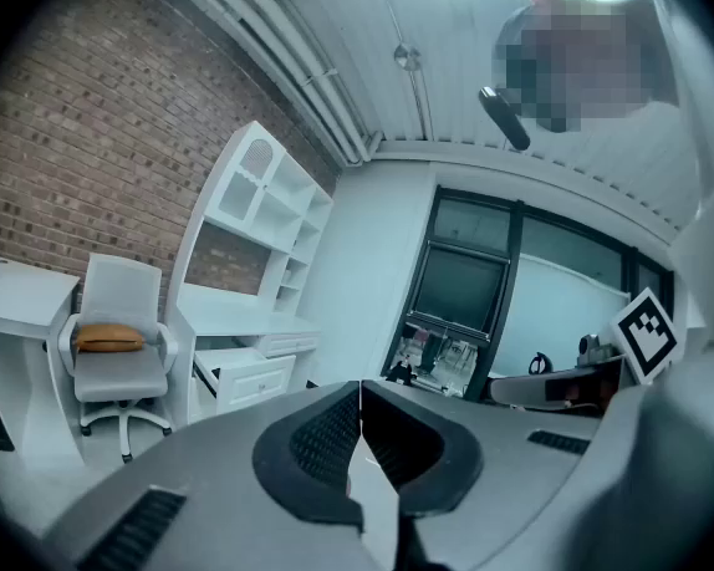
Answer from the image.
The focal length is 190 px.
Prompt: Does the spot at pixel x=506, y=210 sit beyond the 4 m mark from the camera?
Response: no

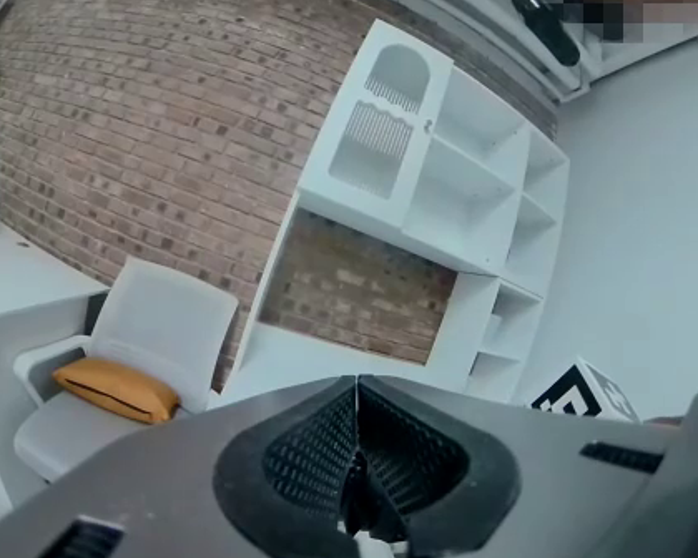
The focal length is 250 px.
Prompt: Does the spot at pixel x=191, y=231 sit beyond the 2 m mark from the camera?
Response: no

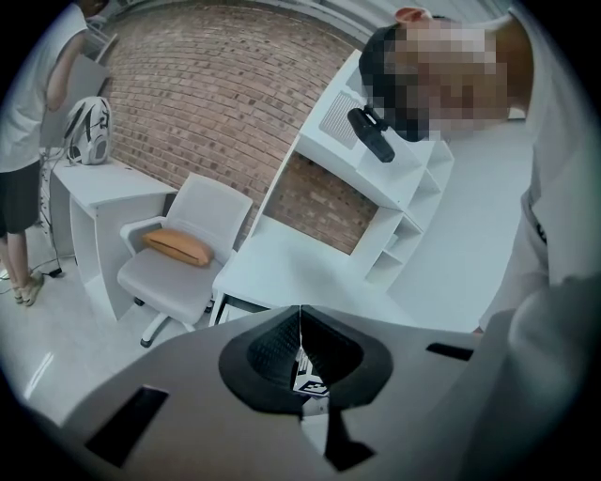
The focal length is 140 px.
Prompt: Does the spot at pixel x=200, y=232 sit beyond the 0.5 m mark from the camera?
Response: yes

